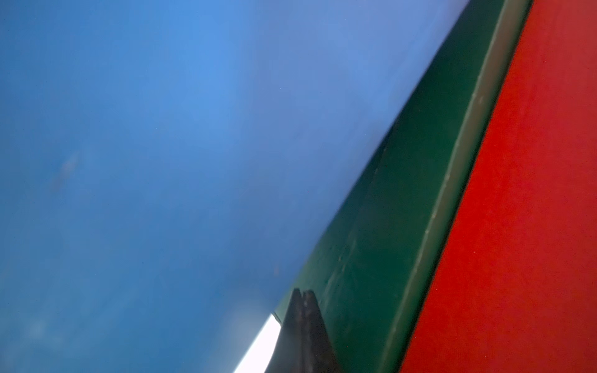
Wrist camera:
1. So how far away from us is pixel (331, 336) in this picture? No need to be exact. Answer in a sentence.
Along the camera's viewing axis, pixel (331, 336) is 3 in out.
2. Work out how far pixel (481, 136) is from pixel (278, 356). No need to be exact. Answer in a sentence.
The Euclidean distance from pixel (481, 136) to pixel (278, 356) measures 4 in.
3. Measure the straight-line distance from pixel (289, 354) to pixel (502, 96). No need to be exact. Answer in a sentence.
The direct distance between pixel (289, 354) and pixel (502, 96) works out to 5 in.
4. hey which is further back, pixel (283, 357) or pixel (502, 96)
Answer in a sentence.
Between pixel (283, 357) and pixel (502, 96), the one lying at greater depth is pixel (502, 96).
5. Find the depth of pixel (481, 136). No need to be exact. Answer in a sentence.
The camera sees pixel (481, 136) at a depth of 3 in.
6. Estimate how far pixel (283, 357) lies from pixel (477, 179) in the physical scene. No need to be exact. Answer in a sentence.
The distance separating pixel (477, 179) and pixel (283, 357) is roughly 4 in.
